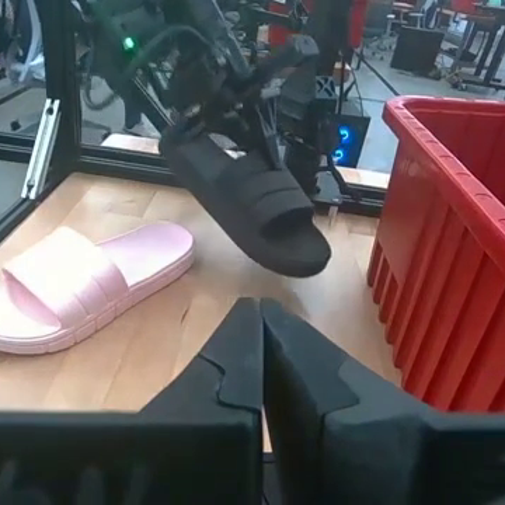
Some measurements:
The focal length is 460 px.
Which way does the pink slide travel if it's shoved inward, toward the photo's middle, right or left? right
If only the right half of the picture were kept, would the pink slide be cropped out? yes
